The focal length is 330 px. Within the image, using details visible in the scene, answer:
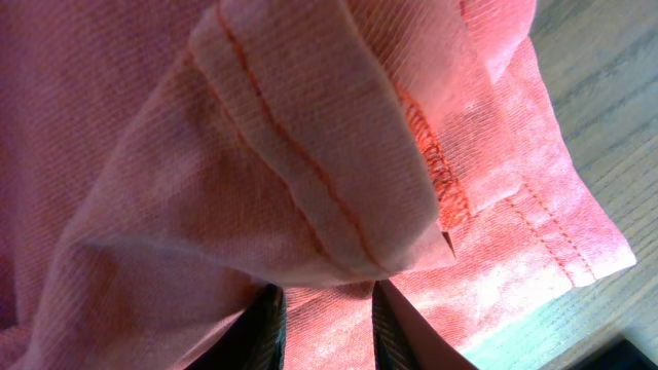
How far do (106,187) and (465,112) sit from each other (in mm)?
85

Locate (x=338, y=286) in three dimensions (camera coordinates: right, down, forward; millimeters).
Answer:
(4, 31, 100)

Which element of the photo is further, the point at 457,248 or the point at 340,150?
the point at 457,248

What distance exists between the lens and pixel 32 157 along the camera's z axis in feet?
0.22

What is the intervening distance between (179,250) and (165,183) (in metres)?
0.02

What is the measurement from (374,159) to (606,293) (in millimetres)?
127

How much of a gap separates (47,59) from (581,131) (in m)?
0.13

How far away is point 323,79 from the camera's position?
7.1 cm

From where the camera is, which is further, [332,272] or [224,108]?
[332,272]

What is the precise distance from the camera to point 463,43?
0.241 ft

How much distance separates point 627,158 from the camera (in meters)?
0.10

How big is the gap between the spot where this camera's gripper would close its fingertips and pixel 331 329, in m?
0.02

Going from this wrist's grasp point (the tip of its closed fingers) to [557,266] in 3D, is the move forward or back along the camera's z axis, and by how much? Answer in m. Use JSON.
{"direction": "forward", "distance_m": 0.020}

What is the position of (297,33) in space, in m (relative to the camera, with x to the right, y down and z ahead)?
(-0.006, -0.030, 0.065)

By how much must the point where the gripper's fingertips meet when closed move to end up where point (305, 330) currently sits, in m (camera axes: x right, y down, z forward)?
(-0.006, 0.011, 0.010)

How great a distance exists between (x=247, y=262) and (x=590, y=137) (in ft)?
0.33

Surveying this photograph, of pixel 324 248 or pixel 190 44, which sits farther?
pixel 324 248

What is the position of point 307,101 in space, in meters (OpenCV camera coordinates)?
(-0.004, -0.018, 0.072)

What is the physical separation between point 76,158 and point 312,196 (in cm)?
5.2

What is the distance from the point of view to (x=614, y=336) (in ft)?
0.51

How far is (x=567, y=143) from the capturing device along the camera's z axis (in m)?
0.09

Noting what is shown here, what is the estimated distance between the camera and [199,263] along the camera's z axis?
0.09 meters

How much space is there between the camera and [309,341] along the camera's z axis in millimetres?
107

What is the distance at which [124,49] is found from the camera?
0.06m

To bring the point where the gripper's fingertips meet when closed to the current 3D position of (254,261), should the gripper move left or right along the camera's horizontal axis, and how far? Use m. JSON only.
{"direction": "left", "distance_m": 0.018}
